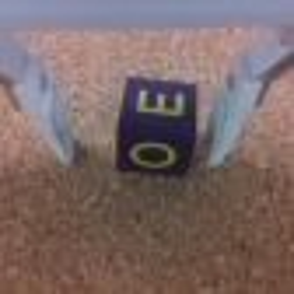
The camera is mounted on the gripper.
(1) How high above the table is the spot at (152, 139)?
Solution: 27 mm
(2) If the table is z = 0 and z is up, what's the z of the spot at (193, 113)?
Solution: 34 mm
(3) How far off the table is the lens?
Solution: 156 mm
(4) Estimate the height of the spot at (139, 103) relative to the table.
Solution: 34 mm
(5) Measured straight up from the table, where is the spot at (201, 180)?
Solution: 0 mm
